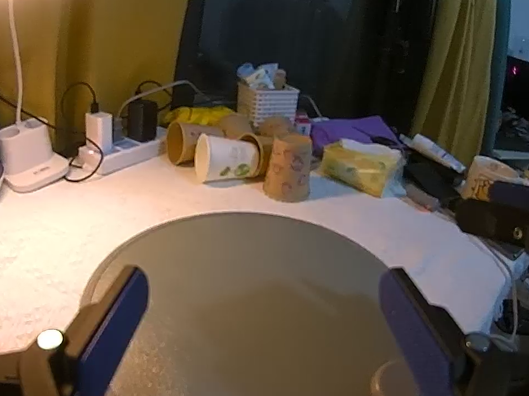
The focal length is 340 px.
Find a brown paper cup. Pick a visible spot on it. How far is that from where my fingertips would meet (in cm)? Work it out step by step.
Where the fingertips would meet: at (260, 270), depth ≈ 13.1 cm
Brown paper cup: at (181, 138), depth ≈ 54.8 cm
Ahead = object depth - fingertip depth = 54.8 - 13.1 = 41.7 cm
Right of the fingertips ≈ -13.2 cm
Down from the fingertips ≈ -10.8 cm
Straight-line distance = √(ahead² + right² + down²) = √(41.7² + (-13.2)² + (-10.8)²) = 45.1 cm
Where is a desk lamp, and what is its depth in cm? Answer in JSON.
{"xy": [31, 163], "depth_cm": 42.9}
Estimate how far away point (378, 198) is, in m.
0.520
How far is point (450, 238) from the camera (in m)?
0.434
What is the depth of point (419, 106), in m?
1.117
